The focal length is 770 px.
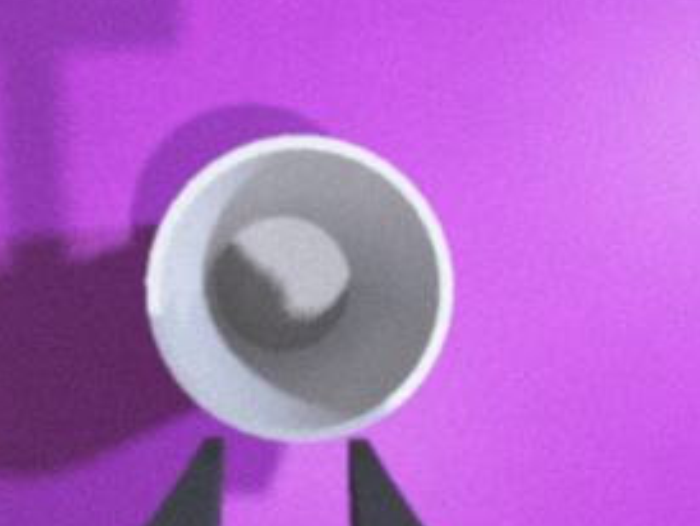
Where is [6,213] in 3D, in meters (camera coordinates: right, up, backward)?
(-0.124, 0.017, -0.269)

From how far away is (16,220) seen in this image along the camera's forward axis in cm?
26.9

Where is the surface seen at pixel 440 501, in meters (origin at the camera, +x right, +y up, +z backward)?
(0.034, -0.092, -0.291)

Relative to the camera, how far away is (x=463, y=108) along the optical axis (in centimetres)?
29.4

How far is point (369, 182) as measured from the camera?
21.1cm

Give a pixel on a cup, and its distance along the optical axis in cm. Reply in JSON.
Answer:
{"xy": [300, 289], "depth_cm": 28.0}

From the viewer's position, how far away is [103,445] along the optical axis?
27.3cm

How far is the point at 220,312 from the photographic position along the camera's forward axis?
274mm

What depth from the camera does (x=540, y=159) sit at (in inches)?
11.74

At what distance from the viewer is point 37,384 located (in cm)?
26.9

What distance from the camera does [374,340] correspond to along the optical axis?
0.784ft
